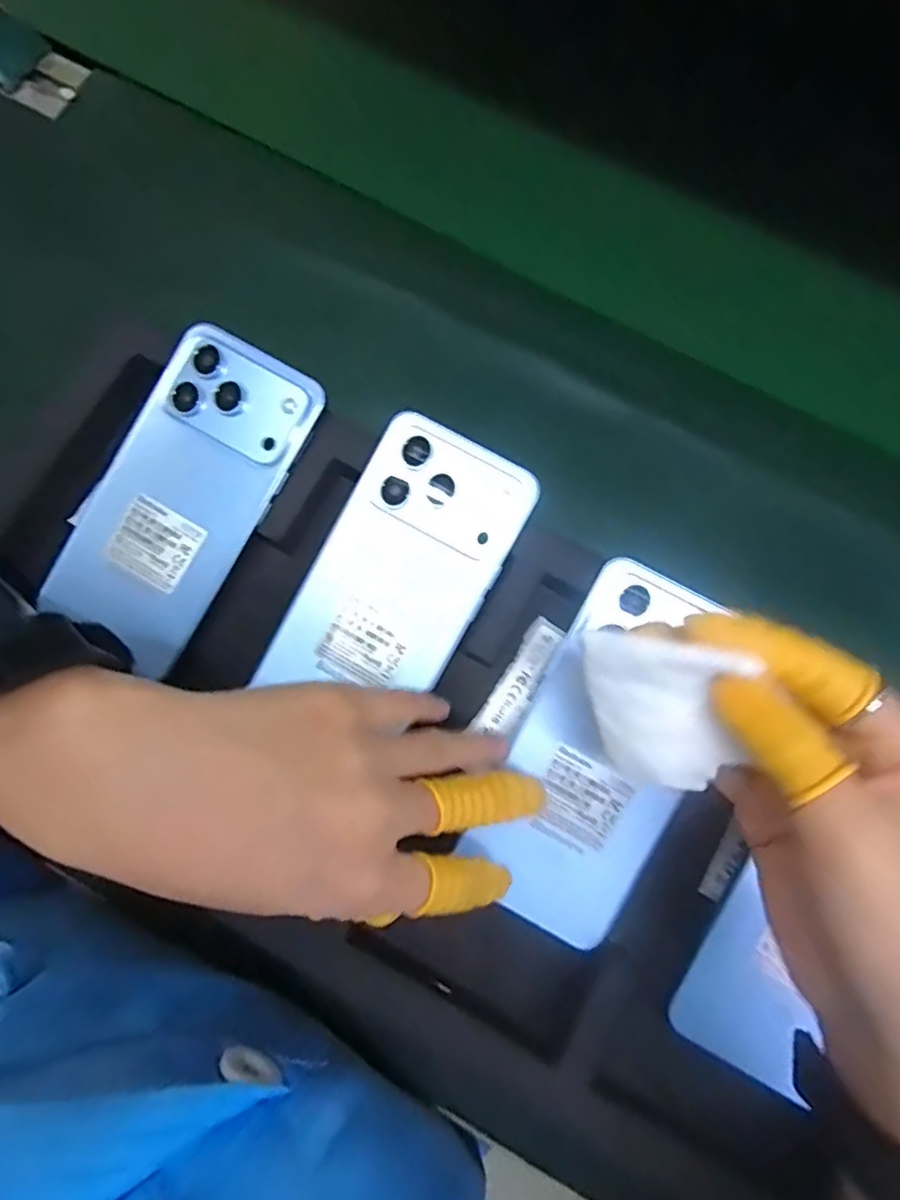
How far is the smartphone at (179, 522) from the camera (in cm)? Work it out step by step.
Edge pixels: (267, 354), (103, 626)
True size across the line of sight ≈ 15.1 cm
Apparent size = √((267 − 103)² + (626 − 354)²) = 318 px
Focal length ≈ 610 px
Distance = focal length × true size / apparent size = 610 × 15.1 / 318 = 29.0 cm
